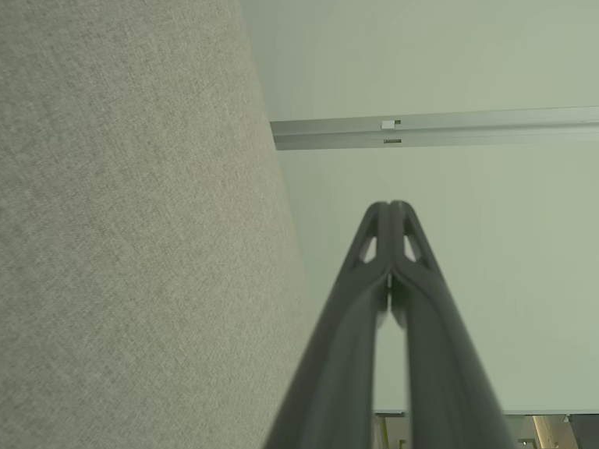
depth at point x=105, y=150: 19.8 centimetres.
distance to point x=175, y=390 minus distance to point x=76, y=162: 6.6 centimetres.
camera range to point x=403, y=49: 57.6 centimetres.
